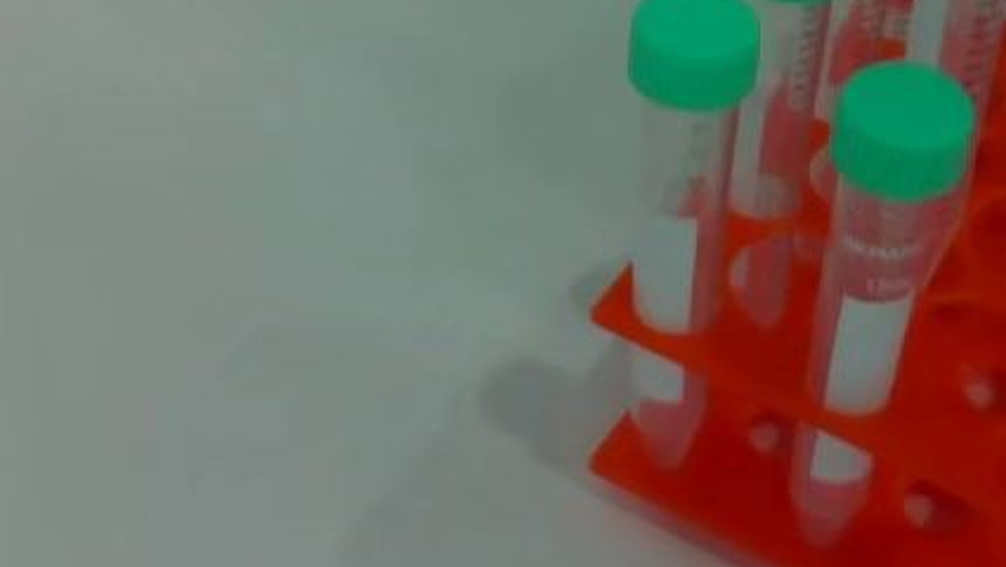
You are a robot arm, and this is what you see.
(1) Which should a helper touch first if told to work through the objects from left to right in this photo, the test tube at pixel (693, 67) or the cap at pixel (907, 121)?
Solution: the test tube
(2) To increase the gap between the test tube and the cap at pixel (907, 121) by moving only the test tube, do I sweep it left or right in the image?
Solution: left
